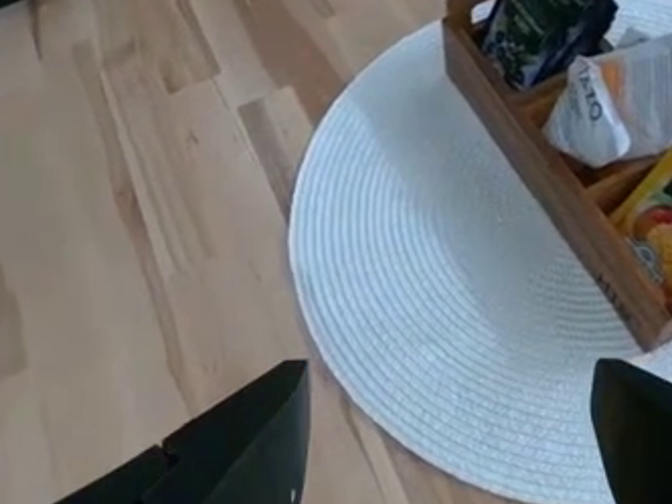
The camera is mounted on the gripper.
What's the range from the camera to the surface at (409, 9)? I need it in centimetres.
The surface at (409, 9) lies at roughly 51.1 centimetres from the camera.
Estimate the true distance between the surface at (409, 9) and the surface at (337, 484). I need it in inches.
The surface at (409, 9) and the surface at (337, 484) sit about 14.0 inches from each other.
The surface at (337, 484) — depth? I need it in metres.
Looking through the camera, the surface at (337, 484) is about 0.357 metres away.
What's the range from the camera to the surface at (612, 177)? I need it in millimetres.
Seen from the camera, the surface at (612, 177) lies at a depth of 348 millimetres.
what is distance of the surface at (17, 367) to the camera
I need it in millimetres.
The estimated depth of the surface at (17, 367) from the camera is 435 millimetres.
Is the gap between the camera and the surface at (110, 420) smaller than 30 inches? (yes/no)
Yes.
